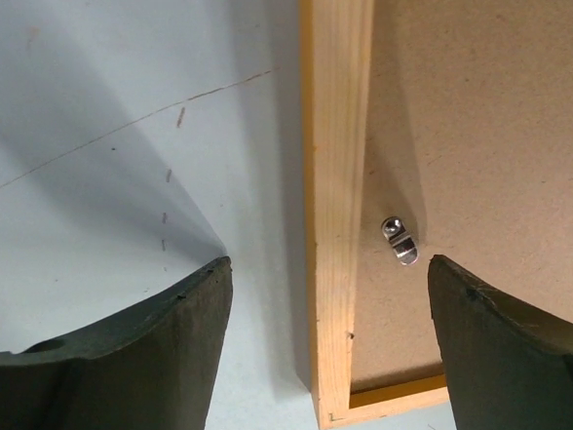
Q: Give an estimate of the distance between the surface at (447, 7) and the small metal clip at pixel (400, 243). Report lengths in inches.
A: 3.1 in.
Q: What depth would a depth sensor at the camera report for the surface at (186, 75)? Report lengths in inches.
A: 4.6 in.
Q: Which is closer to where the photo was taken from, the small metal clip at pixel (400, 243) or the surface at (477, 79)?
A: The surface at (477, 79).
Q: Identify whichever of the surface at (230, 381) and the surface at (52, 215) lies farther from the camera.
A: The surface at (230, 381).
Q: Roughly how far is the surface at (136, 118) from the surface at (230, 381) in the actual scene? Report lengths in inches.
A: 5.0 in.
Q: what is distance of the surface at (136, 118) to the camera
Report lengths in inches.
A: 4.8 in.
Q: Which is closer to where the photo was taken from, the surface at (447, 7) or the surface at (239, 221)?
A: The surface at (447, 7).
